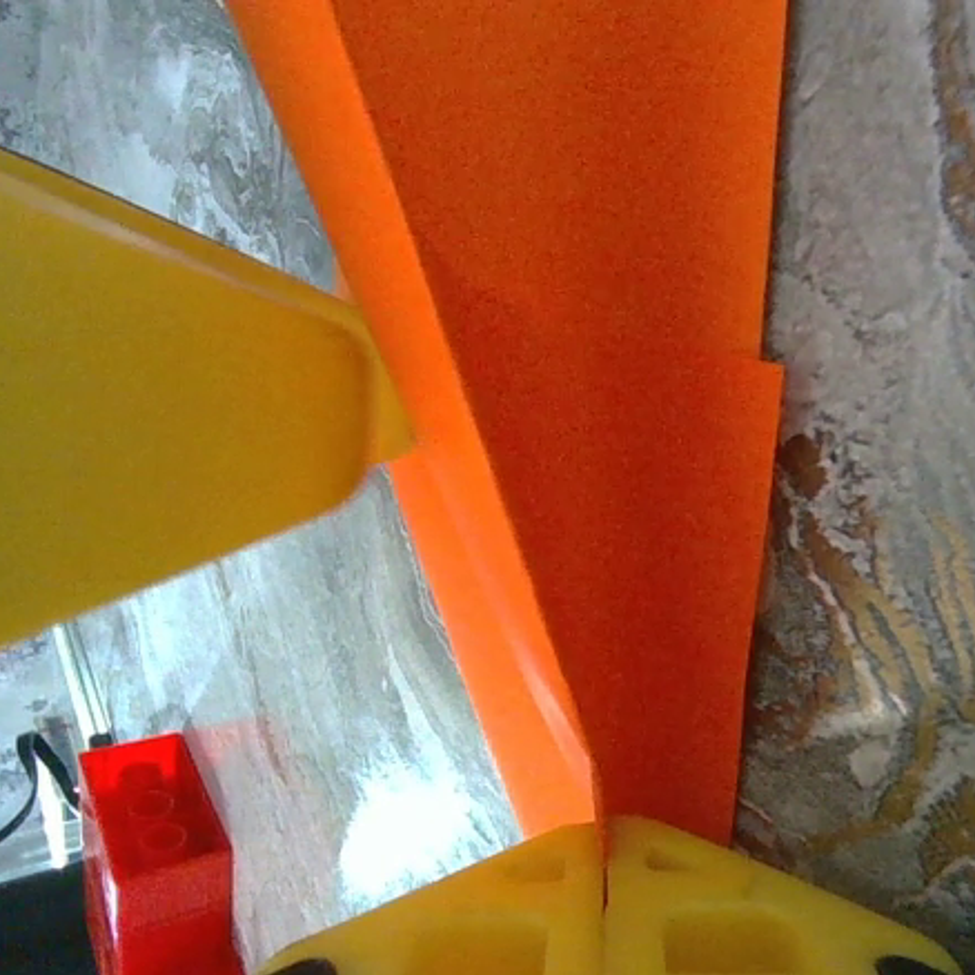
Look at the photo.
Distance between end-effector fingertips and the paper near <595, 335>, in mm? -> 55mm.
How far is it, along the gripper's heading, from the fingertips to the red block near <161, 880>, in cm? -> 11.4cm.
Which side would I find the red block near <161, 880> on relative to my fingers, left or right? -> Left.
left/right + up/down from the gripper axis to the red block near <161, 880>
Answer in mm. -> 127mm to the left, then 125mm down.
